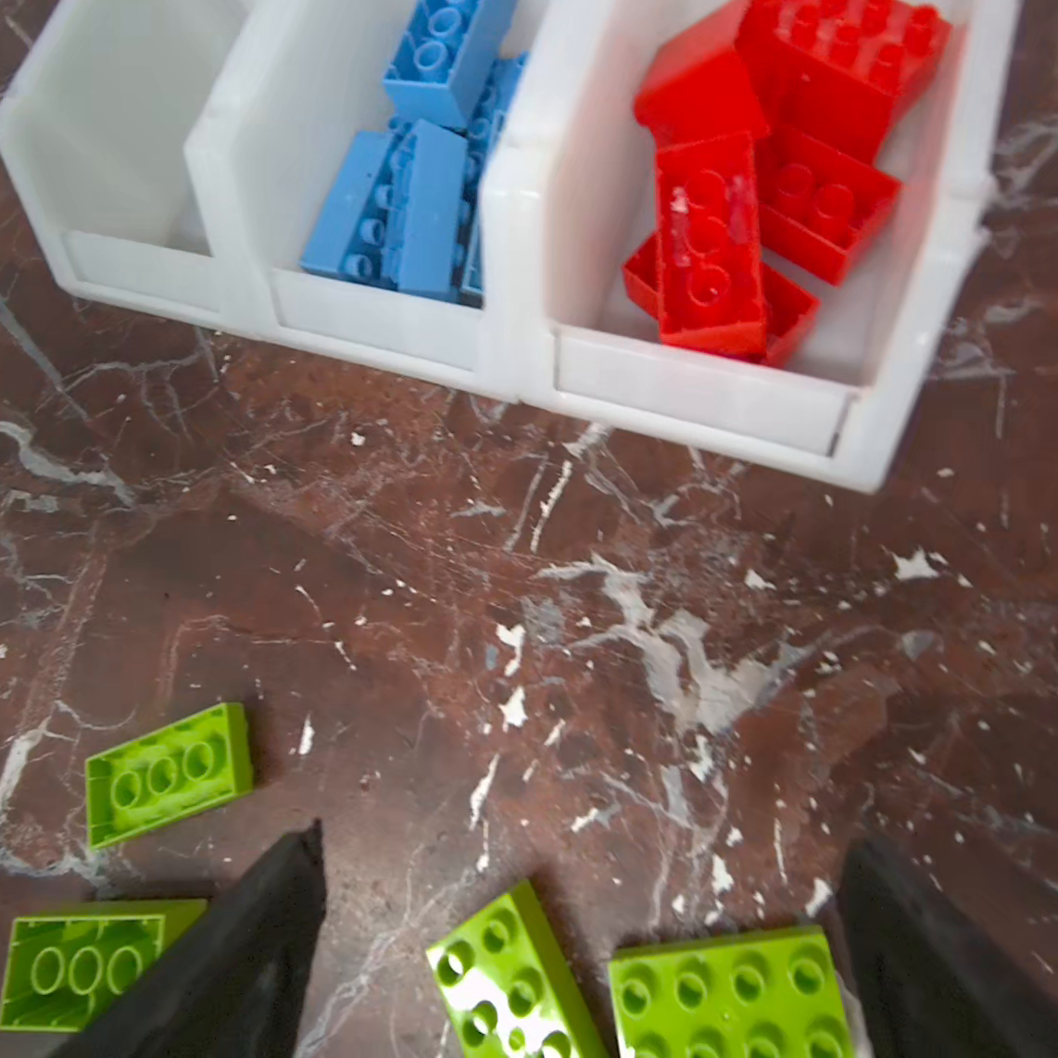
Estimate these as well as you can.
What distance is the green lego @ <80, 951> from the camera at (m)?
Around 0.216 m.

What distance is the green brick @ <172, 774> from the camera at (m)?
Around 0.236 m.

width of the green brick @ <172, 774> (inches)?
Around 1.3 in.

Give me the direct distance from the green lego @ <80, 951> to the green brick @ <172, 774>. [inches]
Around 2.2 in.

